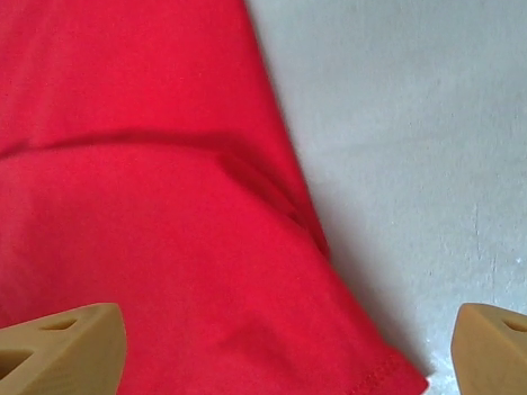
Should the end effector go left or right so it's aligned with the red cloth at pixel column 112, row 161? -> left
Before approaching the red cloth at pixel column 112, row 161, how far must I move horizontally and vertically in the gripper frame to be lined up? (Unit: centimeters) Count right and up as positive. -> (-10.4, -4.2)
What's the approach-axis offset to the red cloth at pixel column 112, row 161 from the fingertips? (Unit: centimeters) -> 16.2
